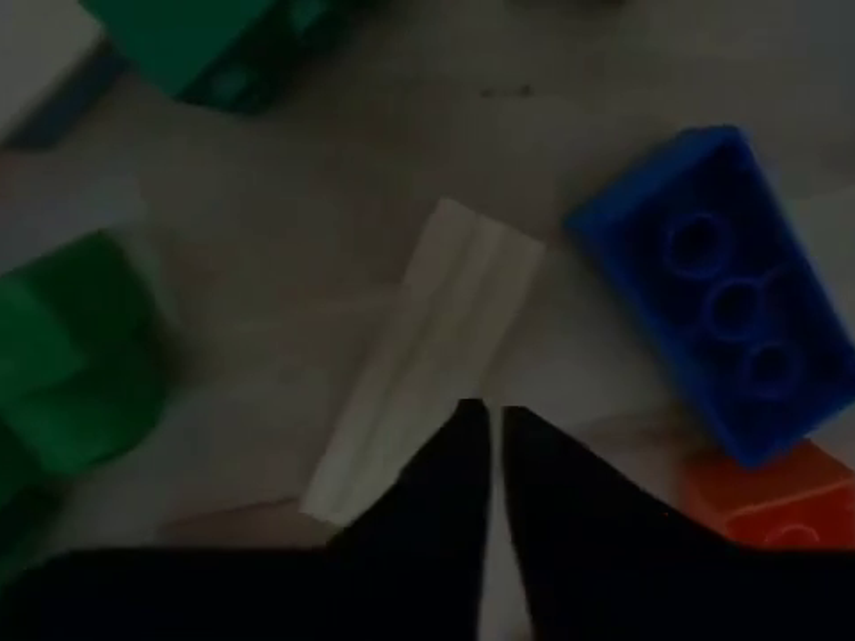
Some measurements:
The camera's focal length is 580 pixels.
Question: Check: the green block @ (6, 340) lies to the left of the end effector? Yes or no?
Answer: yes

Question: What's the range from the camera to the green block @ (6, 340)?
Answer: 0.099 m from the camera.

